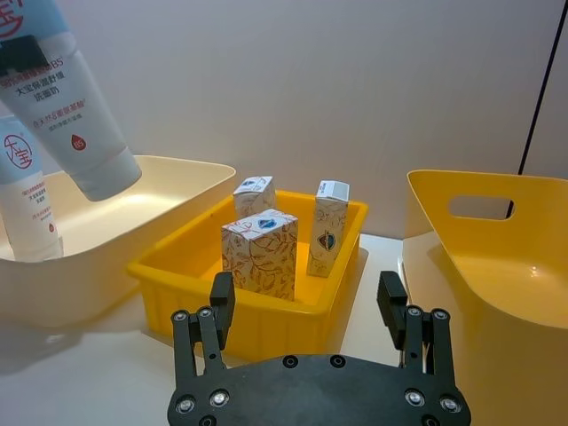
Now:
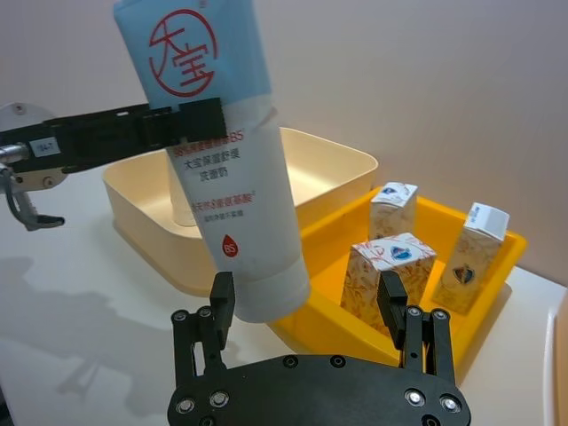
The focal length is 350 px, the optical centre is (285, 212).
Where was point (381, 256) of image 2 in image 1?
[250, 229]
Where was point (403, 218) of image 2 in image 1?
[265, 203]
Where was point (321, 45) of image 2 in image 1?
[160, 69]
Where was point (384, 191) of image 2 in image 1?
[244, 184]
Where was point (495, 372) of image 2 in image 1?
[369, 314]
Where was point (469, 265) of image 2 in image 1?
[329, 231]
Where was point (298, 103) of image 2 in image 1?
[147, 128]
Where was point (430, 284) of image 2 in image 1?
[303, 262]
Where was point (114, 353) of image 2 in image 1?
out of view
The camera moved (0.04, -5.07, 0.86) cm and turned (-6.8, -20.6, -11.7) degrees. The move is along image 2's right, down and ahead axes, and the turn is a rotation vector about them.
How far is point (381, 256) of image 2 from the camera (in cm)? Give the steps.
Same point in image 1: (250, 229)
Lens distortion: small
With the camera's turn undone = (250, 229) rotated by (6.8, 20.6, 11.7) degrees = (379, 193)
Disparity in y = 193 − 256 = -63 px
Pixels from centre = 193 − 212 = -19 px
Depth = (focal length × move down − pixels from centre × move ahead) / disparity = (350 × (-5.07) − (-19) × 0.86) / (-63) = (-1774.5 − (-16.34)) / (-63) = -1758.16 / (-63) = 27.9 cm
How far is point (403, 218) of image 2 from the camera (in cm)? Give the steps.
Same point in image 1: (265, 203)
Lens distortion: small
With the camera's turn undone = (265, 203) rotated by (6.8, 20.6, 11.7) degrees = (401, 169)
Disparity in y = 169 − 218 = -49 px
Pixels from centre = 169 − 212 = -43 px
Depth = (focal length × move down − pixels from centre × move ahead) / disparity = (350 × (-5.07) − (-43) × 0.86) / (-49) = (-1774.5 − (-36.98)) / (-49) = -1737.52 / (-49) = 35.5 cm
